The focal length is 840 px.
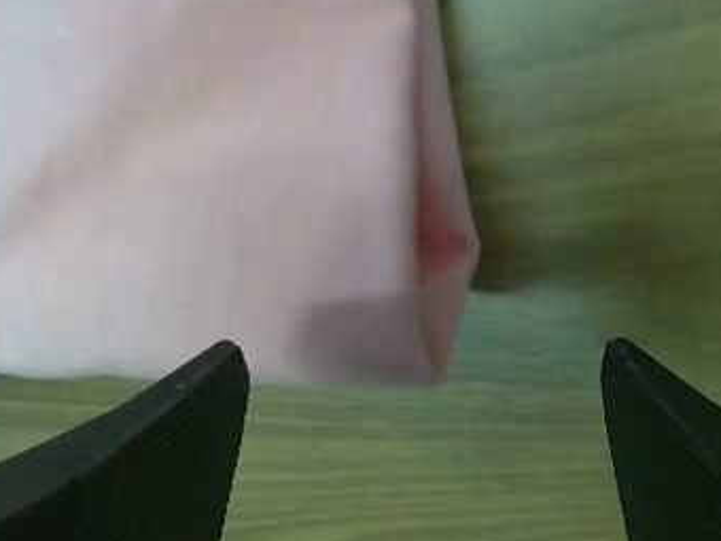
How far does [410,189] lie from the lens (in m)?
0.16

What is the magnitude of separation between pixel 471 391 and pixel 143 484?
0.10m

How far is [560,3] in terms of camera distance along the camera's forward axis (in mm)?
151

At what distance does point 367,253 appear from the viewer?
0.550 ft

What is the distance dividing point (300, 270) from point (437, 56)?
0.05 metres

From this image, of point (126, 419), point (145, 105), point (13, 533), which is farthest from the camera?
point (145, 105)

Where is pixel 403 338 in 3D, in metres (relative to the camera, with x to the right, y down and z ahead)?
(0.009, 0.013, 0.167)

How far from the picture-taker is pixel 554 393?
0.591 feet

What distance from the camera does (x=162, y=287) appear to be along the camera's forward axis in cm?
19.0

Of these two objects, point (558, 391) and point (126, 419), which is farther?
point (558, 391)

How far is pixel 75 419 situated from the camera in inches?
9.73

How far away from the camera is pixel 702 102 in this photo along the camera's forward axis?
14.7cm

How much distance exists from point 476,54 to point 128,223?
0.09 m

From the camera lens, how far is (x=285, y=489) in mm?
223

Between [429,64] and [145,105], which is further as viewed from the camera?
[145,105]

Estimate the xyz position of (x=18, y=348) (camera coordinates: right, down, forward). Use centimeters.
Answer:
(-8.4, 1.9, 21.5)

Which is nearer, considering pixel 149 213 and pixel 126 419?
pixel 126 419

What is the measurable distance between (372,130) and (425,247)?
2.5 cm

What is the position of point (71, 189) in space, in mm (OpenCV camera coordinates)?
(-65, -18, 196)

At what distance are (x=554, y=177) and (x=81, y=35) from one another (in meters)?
0.11

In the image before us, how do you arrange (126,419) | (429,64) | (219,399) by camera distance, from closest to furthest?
(126,419), (219,399), (429,64)

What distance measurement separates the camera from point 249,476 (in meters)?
0.23

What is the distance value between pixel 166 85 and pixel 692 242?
11.4 cm
